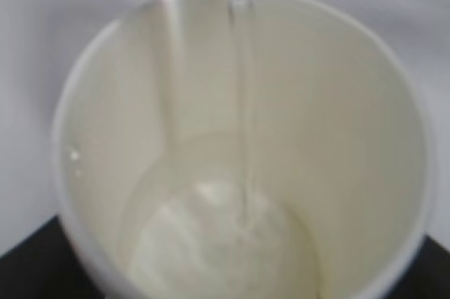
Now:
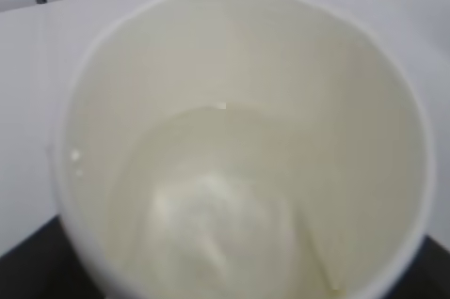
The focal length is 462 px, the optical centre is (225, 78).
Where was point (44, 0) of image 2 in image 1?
out of view
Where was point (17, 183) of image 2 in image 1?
out of view
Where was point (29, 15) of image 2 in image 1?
out of view
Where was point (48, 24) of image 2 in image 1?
out of view
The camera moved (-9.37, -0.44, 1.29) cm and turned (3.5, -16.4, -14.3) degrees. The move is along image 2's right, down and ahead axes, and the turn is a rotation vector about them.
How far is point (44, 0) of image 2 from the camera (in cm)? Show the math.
Match in image 1: out of view, so can't triangulate
Estimated depth: about 36.4 cm
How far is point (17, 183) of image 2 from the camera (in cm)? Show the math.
Match in image 1: out of view, so can't triangulate
Estimated depth: about 22.8 cm
